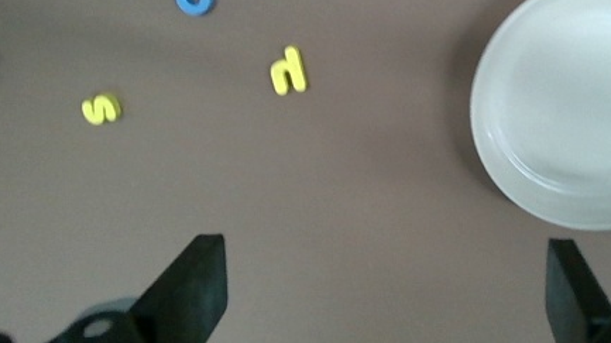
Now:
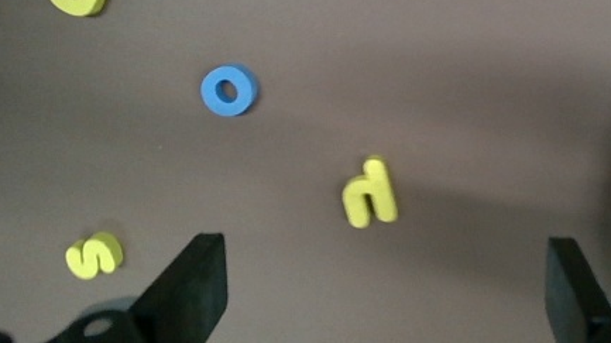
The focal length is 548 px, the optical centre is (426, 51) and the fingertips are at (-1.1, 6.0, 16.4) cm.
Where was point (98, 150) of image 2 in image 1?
[104, 36]
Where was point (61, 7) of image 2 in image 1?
out of view
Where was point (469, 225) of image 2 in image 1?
[355, 94]
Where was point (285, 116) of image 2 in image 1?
[232, 17]
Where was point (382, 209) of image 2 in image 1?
[296, 81]
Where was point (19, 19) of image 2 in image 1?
out of view
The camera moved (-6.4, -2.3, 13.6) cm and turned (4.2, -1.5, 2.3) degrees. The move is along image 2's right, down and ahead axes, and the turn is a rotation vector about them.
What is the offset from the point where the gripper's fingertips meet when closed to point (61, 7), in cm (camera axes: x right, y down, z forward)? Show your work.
Same point in image 1: out of view, so can't triangulate
Depth by eye ≈ 25.5 cm
Right of the camera ≈ -17.2 cm
Down from the camera ≈ -2.1 cm
From the fingertips = (right, down, depth) - fingertips = (-17.2, -2.1, 25.5) - (-1.1, 6.0, 16.4) = (-16.1, -8.1, 9.1) cm
Between the fingers? no
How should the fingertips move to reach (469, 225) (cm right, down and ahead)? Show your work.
Same point in image 1: (355, 94)
Lens distortion: small
Corrected for the turn = (355, 94) rotated by (-4.2, 1.5, -2.3) degrees = (372, 137)
Shift in x = 372 - 469 = -97 px
Pixels from centre = 372 - 426 = -54 px
Depth = (focal length · move right - pixels from centre · move ahead) / shift = (548 · (-6.4) - (-54) · 13.6) / (-97) = (-3507.2 - (-734.4)) / (-97) = -2772.8 / (-97) = 28.6 cm
Right of the camera = (x - centre x) · depth / focal length = (469 - 426) · 28.6 / 548 = 2.2 cm
Down from the camera = (y - centre y) · depth / focal length = (225 - 51) · 28.6 / 548 = 9.1 cm
From the fingertips = (right, down, depth) - fingertips = (2.2, 9.1, 28.6) - (-1.1, 6.0, 16.4) = (3.3, 3.1, 12.2) cm
Between the fingers? no
